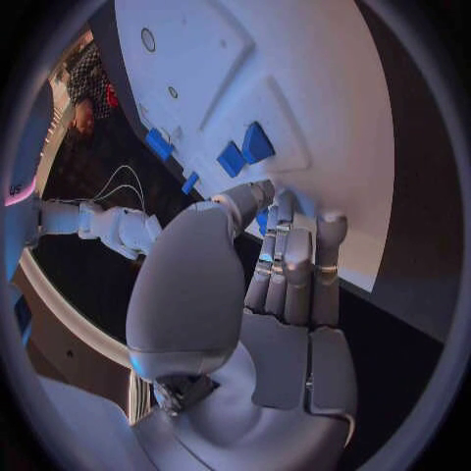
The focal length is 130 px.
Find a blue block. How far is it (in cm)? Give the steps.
Location: (255, 147)
Edges: (247, 131), (261, 159)
Apparent size = sqrt((261 - 247)**2 + (159 - 131)**2) = 31 px
Actual size ~ 1.8 cm
Distance = focal length * actual size / apparent size = 130 * 1.8 / 31 = 7.5 cm
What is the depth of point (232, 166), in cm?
10.7
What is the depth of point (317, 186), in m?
0.087
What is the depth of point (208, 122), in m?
0.110
